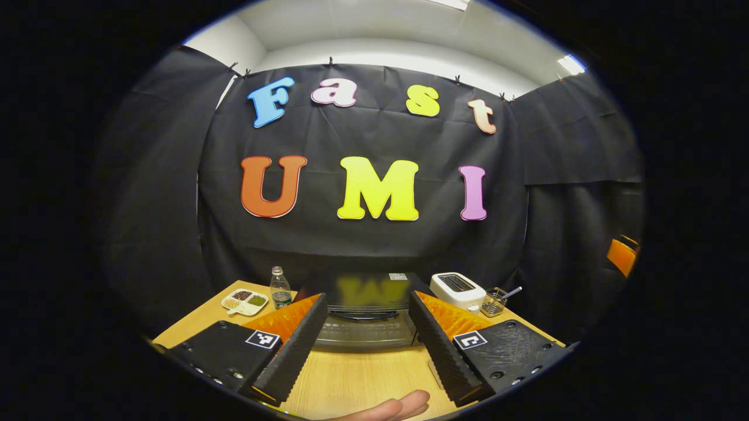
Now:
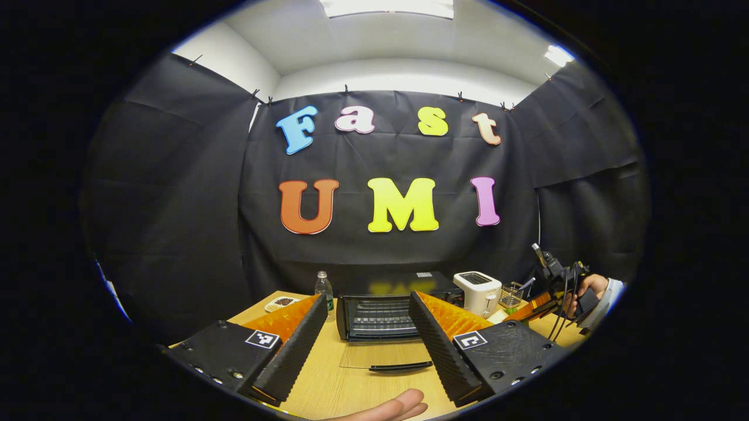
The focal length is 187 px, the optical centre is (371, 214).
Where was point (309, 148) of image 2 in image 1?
[279, 121]
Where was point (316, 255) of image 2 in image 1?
[278, 242]
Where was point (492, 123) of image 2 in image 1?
[489, 111]
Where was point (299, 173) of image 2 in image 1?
[265, 149]
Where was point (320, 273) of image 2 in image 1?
[275, 269]
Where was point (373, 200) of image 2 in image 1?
[345, 182]
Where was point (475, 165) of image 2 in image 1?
[465, 152]
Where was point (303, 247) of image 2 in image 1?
[264, 232]
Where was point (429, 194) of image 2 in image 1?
[411, 179]
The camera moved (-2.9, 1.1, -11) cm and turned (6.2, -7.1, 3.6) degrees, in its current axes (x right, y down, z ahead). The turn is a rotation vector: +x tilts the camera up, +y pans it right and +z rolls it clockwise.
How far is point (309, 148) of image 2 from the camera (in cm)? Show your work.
Same point in image 1: (279, 121)
Lens distortion: too large to triangulate
Depth by eye ≈ 85.3 cm
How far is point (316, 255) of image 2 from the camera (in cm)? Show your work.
Same point in image 1: (278, 242)
Lens distortion: too large to triangulate
Depth by eye ≈ 78.7 cm
